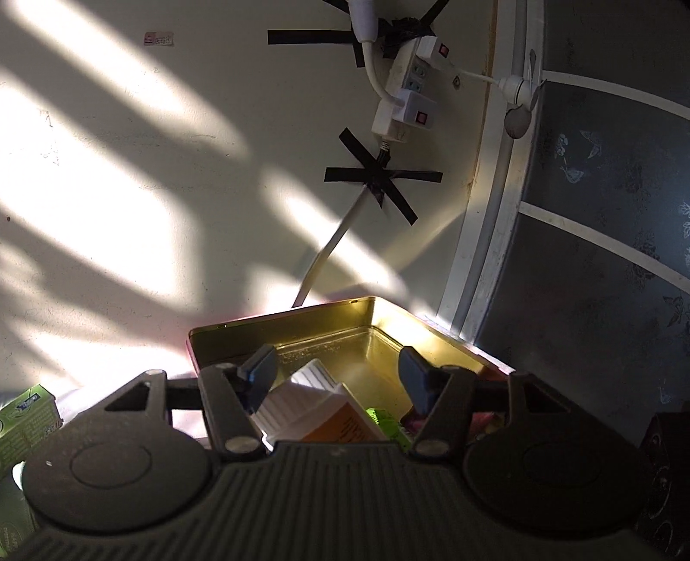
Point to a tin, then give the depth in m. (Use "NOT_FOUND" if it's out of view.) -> (345, 332), 0.519 m
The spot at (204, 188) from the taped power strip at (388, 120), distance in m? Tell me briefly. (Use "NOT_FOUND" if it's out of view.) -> Around 0.241 m, point to point.
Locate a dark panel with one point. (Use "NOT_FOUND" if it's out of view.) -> (603, 258)
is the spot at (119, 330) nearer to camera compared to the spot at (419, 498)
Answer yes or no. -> no
